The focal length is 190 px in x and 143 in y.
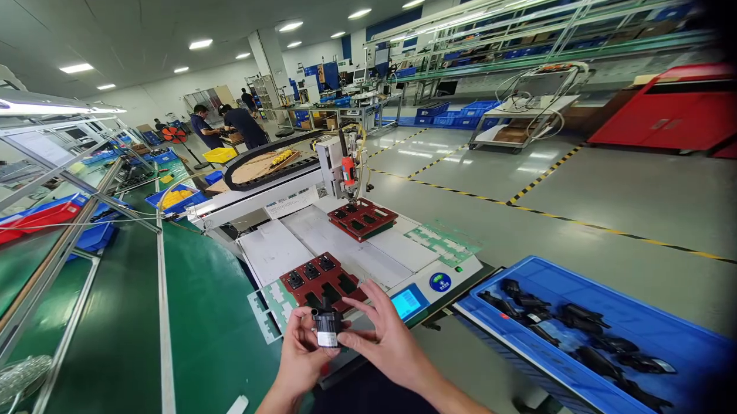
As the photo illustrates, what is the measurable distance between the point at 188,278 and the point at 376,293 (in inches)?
40.87

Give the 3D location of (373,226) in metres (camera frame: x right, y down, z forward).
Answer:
(0.010, 0.101, 0.780)

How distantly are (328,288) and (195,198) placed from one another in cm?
144.7

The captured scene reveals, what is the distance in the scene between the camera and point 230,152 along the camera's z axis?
2223 millimetres

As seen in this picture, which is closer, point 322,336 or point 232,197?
point 322,336

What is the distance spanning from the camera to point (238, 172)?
5.989ft

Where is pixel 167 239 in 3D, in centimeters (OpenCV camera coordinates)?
(-141.8, 32.4, 93.0)

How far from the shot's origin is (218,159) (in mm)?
2144

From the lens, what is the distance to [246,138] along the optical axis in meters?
2.44

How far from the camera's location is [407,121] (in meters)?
4.66

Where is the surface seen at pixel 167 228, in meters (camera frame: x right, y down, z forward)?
(-1.544, 0.231, 1.005)

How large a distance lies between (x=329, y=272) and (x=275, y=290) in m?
0.25

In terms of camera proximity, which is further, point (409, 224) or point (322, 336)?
point (409, 224)

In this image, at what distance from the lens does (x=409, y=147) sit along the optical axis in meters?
8.38

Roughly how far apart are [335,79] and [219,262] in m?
4.61

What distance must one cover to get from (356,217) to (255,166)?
178.5 cm

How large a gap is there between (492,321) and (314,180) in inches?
40.62

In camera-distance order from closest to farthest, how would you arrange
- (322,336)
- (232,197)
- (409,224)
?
(322,336) < (232,197) < (409,224)

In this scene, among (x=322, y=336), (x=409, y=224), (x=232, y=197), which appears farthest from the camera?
(x=409, y=224)

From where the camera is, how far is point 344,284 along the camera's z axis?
56.8 cm

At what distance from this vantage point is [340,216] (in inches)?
31.70

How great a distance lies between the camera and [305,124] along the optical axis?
15.032 ft
